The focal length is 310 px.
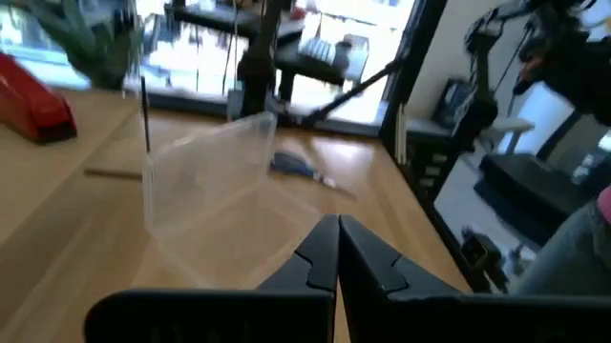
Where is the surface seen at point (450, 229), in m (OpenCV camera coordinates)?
(0.269, 0.102, 0.582)

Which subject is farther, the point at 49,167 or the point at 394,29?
the point at 394,29

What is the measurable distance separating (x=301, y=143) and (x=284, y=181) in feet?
0.580

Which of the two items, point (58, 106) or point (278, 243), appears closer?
point (58, 106)

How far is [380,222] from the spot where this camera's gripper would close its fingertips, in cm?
47.0

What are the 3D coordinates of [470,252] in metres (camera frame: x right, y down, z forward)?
(0.261, 0.126, 0.495)

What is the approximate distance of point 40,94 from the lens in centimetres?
29.9

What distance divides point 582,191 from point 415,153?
108.6cm

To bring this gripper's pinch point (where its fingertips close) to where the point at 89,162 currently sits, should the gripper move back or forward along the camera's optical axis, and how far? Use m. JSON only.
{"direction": "forward", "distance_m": 0.202}

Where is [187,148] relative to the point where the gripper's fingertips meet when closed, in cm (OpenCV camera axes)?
(-14.7, -5.0, 24.1)

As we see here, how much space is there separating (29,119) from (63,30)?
31.8 centimetres

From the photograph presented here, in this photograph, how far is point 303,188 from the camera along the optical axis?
59.8 cm

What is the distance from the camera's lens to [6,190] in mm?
252

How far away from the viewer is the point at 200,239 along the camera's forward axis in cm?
43.9

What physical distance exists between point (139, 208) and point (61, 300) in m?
0.161

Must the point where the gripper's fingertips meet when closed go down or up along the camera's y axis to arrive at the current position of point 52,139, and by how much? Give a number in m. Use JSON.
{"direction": "up", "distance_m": 0.055}

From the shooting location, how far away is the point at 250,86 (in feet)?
2.401

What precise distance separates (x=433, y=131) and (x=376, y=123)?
212 millimetres

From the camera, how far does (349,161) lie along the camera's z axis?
729mm

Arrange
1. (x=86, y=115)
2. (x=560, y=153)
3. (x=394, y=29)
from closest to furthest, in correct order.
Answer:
1. (x=86, y=115)
2. (x=394, y=29)
3. (x=560, y=153)

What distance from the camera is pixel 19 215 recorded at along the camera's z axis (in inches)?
9.20

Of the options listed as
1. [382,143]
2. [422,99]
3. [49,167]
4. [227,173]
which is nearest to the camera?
[49,167]

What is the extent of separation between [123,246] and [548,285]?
0.897 metres

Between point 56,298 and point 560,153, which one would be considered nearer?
point 56,298

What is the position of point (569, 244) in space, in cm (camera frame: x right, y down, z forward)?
(59.4, 15.7, 69.3)

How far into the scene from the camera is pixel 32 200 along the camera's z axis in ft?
0.816

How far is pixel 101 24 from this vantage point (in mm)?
528
